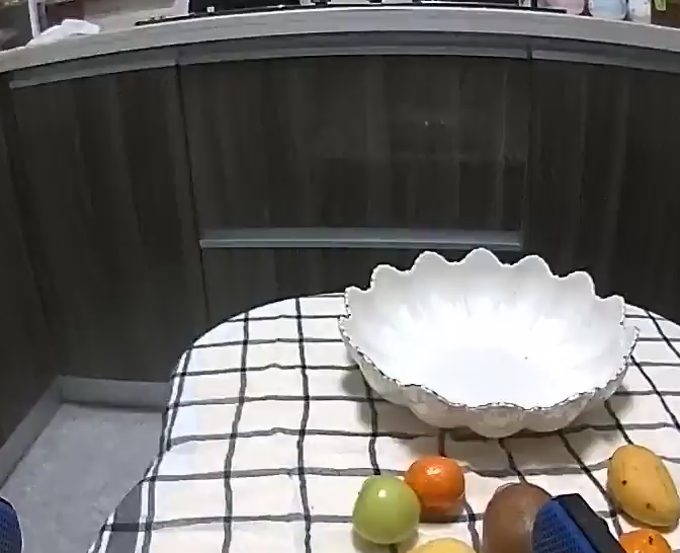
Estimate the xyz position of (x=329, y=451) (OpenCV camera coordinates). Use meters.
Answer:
(-0.008, 0.144, 0.503)

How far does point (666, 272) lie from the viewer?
1077 millimetres

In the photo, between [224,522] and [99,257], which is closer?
[224,522]

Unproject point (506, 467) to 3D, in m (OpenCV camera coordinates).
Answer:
(0.138, 0.153, 0.479)

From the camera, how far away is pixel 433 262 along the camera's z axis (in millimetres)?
694

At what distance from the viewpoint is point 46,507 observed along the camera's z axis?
3.435 feet

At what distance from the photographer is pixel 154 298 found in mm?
1200

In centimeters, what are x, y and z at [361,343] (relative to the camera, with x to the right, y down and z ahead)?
(2.1, 6.4, 59.1)

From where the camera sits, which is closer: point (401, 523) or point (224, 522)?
point (401, 523)

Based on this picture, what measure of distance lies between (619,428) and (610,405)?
34mm

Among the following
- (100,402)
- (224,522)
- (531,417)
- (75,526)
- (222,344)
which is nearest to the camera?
(224,522)

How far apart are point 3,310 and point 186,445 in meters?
0.79

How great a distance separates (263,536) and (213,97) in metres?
0.80

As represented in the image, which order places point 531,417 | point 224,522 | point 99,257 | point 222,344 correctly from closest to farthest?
point 224,522 < point 531,417 < point 222,344 < point 99,257

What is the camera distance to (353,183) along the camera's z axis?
1074 mm

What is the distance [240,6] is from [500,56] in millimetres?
538

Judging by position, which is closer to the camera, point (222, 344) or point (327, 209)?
point (222, 344)

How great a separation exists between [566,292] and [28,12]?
1397mm

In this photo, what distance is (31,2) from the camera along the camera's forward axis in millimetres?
1315

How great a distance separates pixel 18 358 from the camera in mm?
1149

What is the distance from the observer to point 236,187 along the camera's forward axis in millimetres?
1094

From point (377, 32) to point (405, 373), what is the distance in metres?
0.61

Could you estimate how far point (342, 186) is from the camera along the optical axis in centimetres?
107.7
